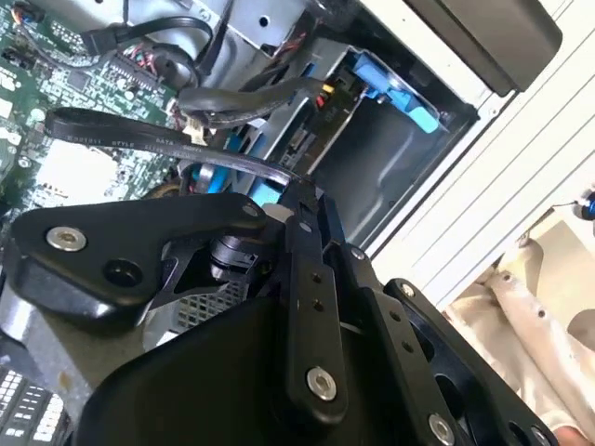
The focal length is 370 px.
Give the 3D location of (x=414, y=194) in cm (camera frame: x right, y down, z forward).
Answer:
(5.8, -1.4, 18.2)

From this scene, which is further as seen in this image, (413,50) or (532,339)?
(532,339)

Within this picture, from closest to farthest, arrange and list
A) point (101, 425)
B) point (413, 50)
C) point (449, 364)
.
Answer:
point (101, 425)
point (449, 364)
point (413, 50)

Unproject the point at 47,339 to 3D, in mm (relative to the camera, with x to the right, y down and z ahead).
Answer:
(-43, 20, 63)

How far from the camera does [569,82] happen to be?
349mm

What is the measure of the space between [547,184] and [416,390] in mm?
435

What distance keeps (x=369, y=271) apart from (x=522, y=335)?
2.173ft

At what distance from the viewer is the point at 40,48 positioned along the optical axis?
23.7 cm

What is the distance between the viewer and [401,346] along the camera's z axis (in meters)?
0.080

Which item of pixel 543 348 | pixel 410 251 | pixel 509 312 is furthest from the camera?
pixel 509 312

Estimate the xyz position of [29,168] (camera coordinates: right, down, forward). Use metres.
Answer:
(-0.205, -0.041, 0.279)

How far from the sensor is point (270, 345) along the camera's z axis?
76mm

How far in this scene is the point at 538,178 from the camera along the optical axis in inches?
15.91

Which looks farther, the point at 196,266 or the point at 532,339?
the point at 532,339

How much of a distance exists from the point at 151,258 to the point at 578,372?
25.92 inches

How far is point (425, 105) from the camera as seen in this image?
6.78 inches

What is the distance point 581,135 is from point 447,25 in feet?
1.125

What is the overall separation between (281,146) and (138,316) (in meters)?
0.125

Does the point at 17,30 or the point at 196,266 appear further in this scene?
the point at 17,30

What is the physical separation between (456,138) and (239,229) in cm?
12.5

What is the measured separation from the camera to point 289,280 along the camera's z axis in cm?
8.7

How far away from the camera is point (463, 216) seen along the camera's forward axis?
412 mm

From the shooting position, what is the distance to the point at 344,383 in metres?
0.066
